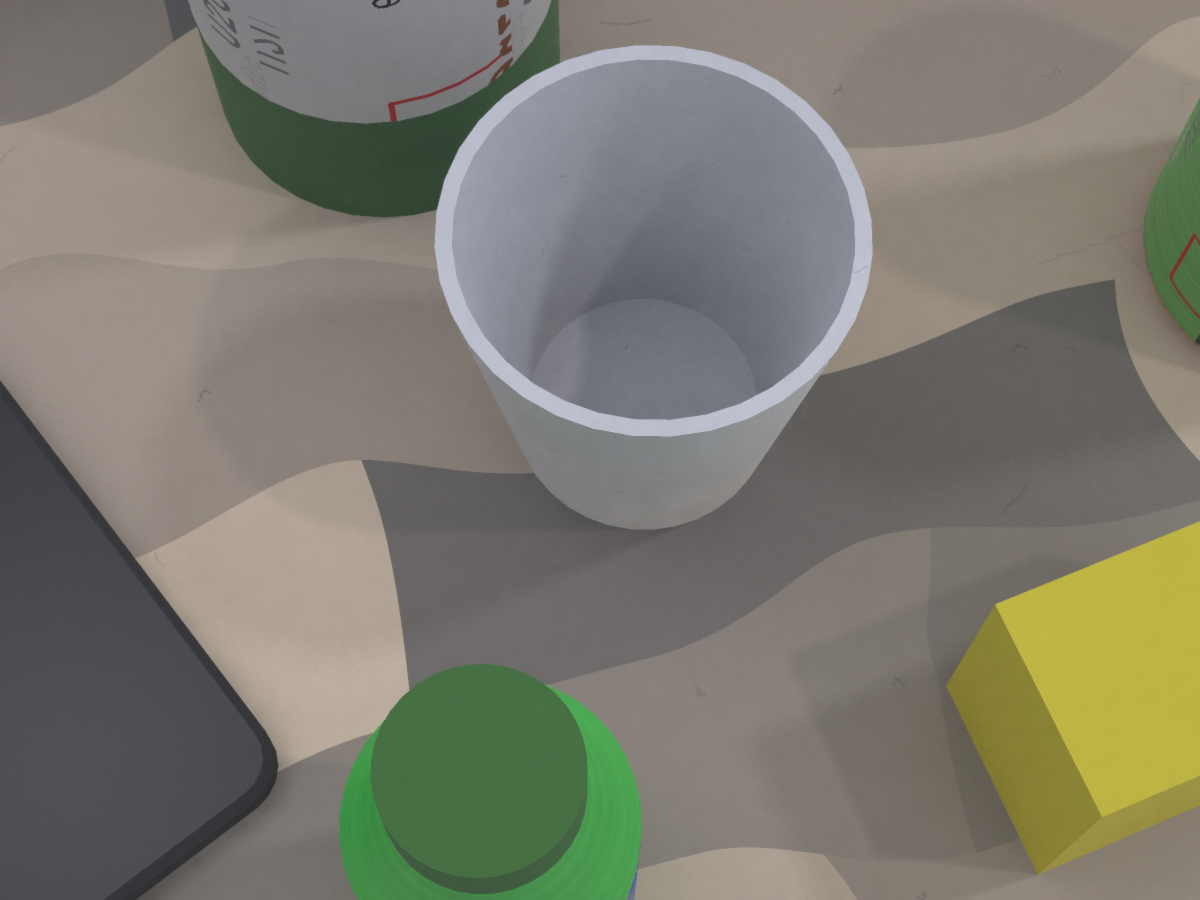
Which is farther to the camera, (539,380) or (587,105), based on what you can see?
(539,380)

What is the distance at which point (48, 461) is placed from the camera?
42.5cm

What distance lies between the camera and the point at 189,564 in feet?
1.40

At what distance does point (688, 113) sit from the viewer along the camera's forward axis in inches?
15.33

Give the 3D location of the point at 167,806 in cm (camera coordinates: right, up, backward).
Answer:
(-8.2, -6.8, -40.0)

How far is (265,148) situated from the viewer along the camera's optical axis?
444mm

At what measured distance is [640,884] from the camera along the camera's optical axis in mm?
403

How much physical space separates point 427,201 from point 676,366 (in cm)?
6.5

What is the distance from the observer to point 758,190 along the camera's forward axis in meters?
0.40

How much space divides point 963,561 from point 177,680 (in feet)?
0.52

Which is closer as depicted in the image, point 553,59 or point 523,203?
point 523,203

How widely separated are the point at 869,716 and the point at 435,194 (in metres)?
0.14

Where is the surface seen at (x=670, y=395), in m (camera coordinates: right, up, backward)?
(0.015, 0.011, -0.436)

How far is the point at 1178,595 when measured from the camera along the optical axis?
14.47 inches

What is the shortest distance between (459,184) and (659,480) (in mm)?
65

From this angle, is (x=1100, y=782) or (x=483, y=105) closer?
(x=1100, y=782)

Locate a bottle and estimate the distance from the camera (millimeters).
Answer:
(490,796), 289 millimeters

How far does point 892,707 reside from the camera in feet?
1.36
